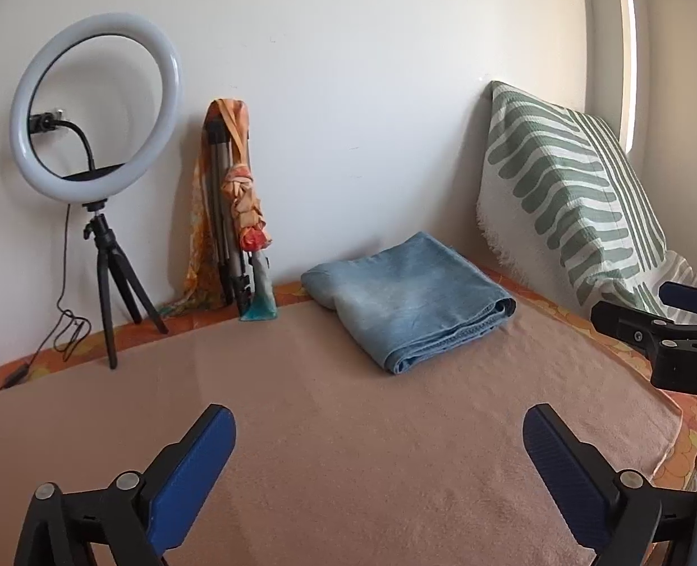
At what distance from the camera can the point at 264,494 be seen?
253mm

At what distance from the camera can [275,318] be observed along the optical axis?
20.34 inches

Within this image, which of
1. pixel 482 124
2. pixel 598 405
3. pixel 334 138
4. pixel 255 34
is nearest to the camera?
pixel 598 405

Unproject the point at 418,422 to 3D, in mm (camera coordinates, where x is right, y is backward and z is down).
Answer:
(70, -327, 142)

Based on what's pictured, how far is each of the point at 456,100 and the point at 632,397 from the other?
64.5cm

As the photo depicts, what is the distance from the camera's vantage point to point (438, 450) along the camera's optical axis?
291 mm

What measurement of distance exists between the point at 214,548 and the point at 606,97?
1.40 m

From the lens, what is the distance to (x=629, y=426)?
280mm

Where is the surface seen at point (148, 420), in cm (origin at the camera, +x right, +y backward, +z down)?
(-23.2, -32.4, 15.0)

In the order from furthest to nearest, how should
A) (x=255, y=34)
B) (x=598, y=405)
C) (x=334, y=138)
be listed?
(x=334, y=138)
(x=255, y=34)
(x=598, y=405)

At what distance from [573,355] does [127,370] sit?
25.13 inches

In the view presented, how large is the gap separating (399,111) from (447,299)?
1.223ft

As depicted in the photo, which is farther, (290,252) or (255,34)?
(290,252)

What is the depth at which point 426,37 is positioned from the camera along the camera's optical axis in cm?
54.8

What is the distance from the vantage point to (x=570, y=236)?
1.864 ft

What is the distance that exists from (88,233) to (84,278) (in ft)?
0.41

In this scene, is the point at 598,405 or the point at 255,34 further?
the point at 255,34

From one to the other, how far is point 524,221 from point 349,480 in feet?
2.00

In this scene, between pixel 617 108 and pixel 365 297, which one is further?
pixel 617 108

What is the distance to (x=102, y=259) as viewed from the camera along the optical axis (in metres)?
0.39

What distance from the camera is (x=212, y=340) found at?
464 mm

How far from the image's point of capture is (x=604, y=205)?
0.64 m

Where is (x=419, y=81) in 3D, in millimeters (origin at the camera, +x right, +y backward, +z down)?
(129, -586, -399)
